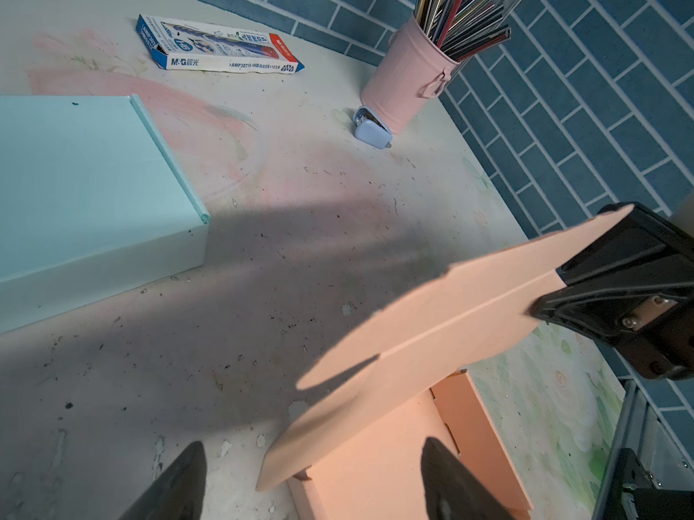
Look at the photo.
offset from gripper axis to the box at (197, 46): left by 0.114 meters, up by 0.158 meters
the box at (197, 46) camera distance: 0.303 meters
